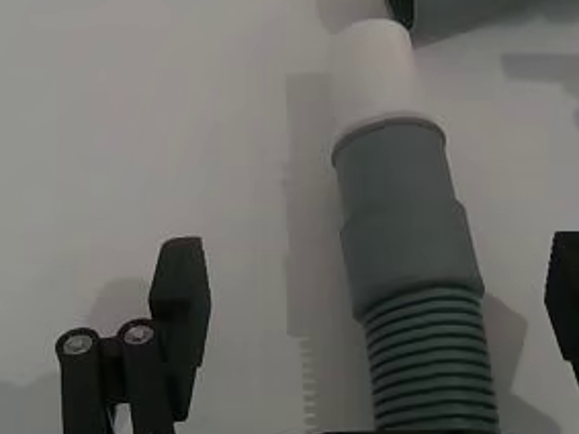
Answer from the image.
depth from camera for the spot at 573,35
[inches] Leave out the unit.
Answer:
7.8
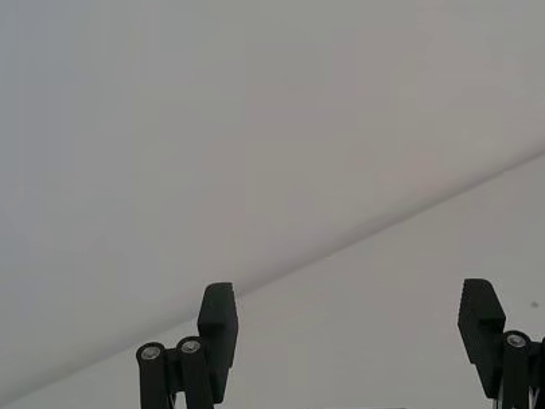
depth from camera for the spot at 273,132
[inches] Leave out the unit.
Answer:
15.3
